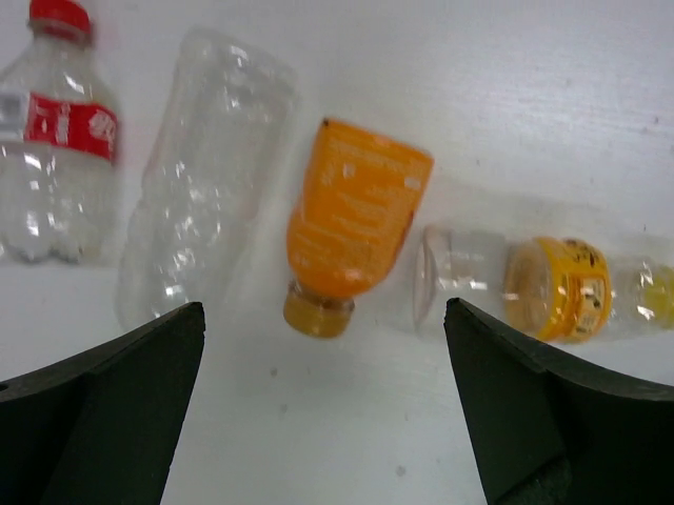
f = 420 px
Judging by depth only, is the spot at pixel (215, 288) nearer to the viewer than the spot at pixel (317, 266)? Yes or no? Answer: no
What is the true 3D distance from the spot at pixel (245, 276) to the orange bottle located at (353, 216) (centimetres)? Answer: around 10.4 centimetres
What distance separates the spot at pixel (317, 266) from the spot at pixel (46, 166) (centimetres)? Answer: around 16.4 centimetres
How much distance separates the camera from the orange bottle located at (353, 216) (centimetres)? Answer: around 20.0 centimetres
what's the real distance the spot at pixel (201, 289) to the spot at pixel (215, 288)
In centimetres, please. Answer: around 1.0 centimetres
